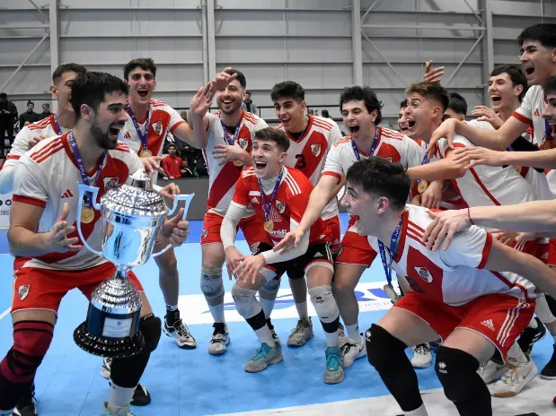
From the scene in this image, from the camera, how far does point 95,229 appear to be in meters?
3.80

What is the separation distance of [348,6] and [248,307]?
19.1m

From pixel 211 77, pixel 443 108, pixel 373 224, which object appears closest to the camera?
pixel 373 224

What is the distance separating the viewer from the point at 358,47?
70.5 feet

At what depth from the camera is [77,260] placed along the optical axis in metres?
3.79

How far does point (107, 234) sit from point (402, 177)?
162 cm

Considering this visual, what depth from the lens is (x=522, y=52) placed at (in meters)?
4.34

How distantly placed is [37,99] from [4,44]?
3.08 m

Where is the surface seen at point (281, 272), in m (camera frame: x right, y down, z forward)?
(0.03, 0.55, 4.96)

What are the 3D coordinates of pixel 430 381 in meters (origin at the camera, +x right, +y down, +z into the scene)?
(1.17, 1.33, 4.38)

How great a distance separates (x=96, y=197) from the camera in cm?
374

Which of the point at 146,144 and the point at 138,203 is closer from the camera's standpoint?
the point at 138,203

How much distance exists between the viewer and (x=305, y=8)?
70.2 feet

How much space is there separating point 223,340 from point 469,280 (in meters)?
2.79

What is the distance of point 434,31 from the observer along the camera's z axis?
22538 mm

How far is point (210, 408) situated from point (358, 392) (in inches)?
42.8

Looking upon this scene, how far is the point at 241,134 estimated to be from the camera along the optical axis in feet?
18.6

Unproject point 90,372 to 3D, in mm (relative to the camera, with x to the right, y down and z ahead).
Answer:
(-1552, 1364, 4822)

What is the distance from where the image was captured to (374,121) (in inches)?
195

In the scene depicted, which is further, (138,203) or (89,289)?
(89,289)

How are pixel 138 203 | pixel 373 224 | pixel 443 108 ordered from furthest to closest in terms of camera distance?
pixel 443 108 → pixel 373 224 → pixel 138 203

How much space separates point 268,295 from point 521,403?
7.80 feet

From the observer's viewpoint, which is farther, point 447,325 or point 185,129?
point 185,129
